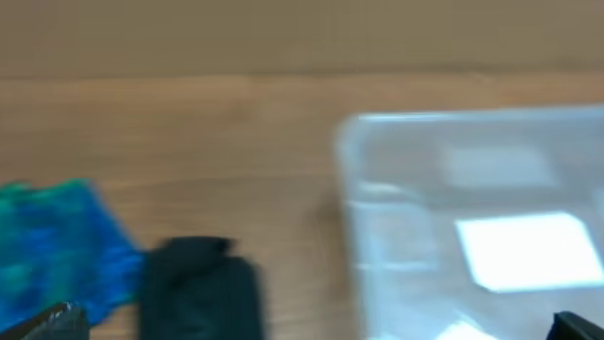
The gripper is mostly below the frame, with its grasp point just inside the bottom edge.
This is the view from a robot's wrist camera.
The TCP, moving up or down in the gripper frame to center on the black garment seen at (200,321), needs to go 220 mm down.
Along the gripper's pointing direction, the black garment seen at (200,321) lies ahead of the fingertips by 225 mm.
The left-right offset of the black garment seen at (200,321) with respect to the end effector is 95 mm to the left.
